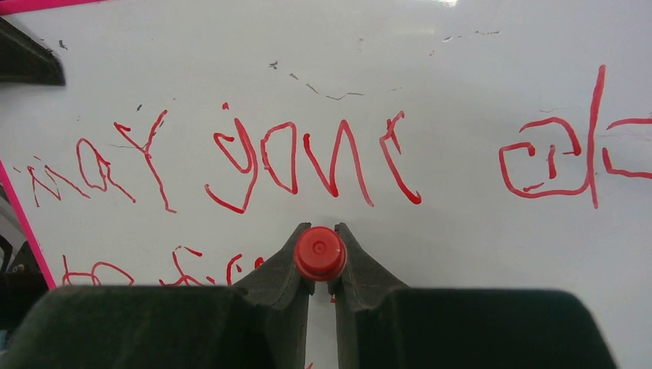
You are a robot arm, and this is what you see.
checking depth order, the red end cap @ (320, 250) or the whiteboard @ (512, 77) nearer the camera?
the red end cap
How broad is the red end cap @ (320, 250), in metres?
around 0.015 m
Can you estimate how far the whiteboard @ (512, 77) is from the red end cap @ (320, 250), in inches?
around 3.9 in
